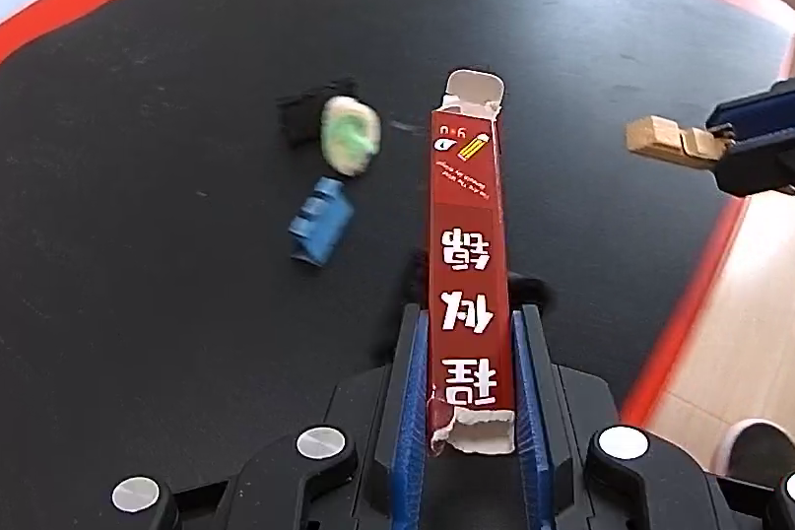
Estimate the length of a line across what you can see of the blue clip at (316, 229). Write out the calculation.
Actual size ~ 3.5 cm
Edge pixels: (298, 259), (342, 188)
Size in pixels = sqrt((342 - 298)**2 + (259 - 188)**2) = 84 px
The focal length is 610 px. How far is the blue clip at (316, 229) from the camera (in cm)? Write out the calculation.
Distance = focal length * actual size / size in pixels = 610 * 3.5 / 84 = 25.4 cm
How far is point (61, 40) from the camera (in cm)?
35.7
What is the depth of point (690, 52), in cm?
36.4
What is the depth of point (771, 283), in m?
0.795
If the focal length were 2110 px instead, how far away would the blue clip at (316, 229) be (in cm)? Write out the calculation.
Distance = focal length * actual size / size in pixels = 2110 * 3.5 / 84 = 87.9 cm
